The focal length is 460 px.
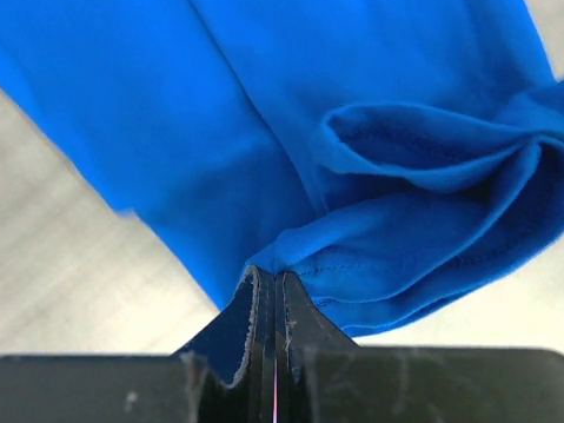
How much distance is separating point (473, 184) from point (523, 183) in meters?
0.017

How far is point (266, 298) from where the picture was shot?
0.112 m

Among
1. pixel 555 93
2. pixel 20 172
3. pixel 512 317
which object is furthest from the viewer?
pixel 512 317

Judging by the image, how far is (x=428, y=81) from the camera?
205 millimetres

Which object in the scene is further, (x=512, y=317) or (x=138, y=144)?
(x=512, y=317)

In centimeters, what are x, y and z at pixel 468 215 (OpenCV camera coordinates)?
(6.6, 0.1, 16.2)

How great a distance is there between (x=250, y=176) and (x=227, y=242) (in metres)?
0.030

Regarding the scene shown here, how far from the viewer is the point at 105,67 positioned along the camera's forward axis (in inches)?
7.17

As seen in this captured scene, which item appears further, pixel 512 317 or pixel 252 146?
pixel 512 317

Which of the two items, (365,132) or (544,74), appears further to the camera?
(544,74)

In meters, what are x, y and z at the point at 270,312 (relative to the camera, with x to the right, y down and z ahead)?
(-0.003, 0.023, 0.103)

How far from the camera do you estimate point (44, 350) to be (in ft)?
0.689

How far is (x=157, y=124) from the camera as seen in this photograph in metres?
0.190

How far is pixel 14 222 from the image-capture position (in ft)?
0.632

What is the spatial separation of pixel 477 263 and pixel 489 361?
140 millimetres

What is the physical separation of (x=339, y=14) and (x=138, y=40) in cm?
8.3

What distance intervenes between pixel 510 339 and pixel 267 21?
0.229 m

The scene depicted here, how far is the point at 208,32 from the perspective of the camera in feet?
0.621

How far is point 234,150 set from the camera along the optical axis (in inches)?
7.73

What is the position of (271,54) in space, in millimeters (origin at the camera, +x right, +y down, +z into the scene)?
(-4, -64, 192)

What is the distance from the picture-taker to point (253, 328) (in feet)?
0.304

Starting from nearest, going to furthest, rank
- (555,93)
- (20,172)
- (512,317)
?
(555,93) → (20,172) → (512,317)

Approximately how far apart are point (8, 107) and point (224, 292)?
0.115 m
